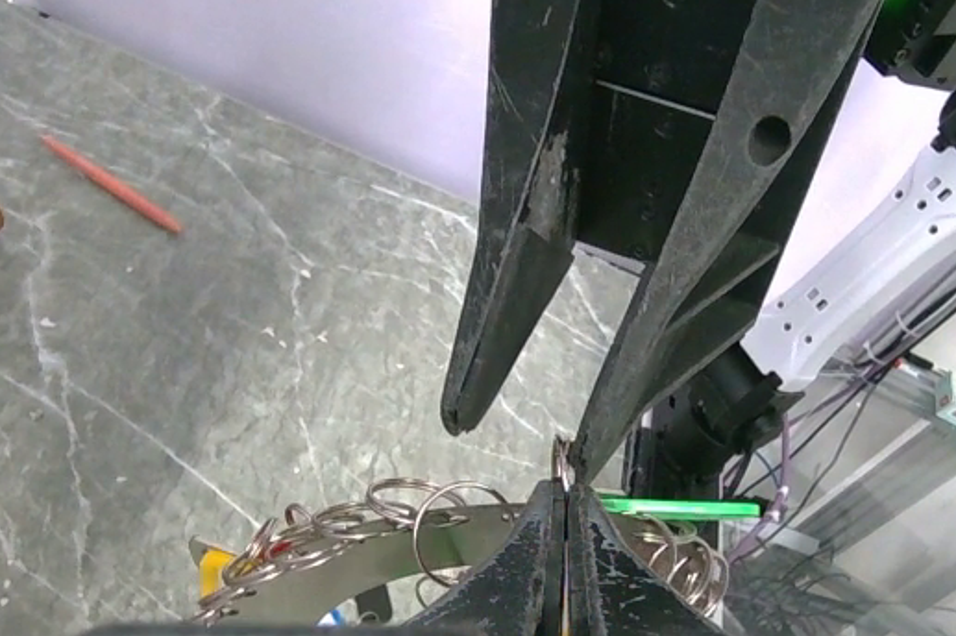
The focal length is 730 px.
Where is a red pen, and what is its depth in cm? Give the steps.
Position in the image: (106, 178)
Edges: (42, 136), (180, 232)
Size in the image = √((180 - 42)² + (232 - 136)²) = 168 px
Real size ≈ 14.4 cm
Distance from the camera = focal length × real size / size in the image = 730 × 14.4 / 168 = 62.6 cm
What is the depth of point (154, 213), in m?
0.596
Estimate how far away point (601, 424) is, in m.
0.153
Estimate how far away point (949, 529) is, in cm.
105.3
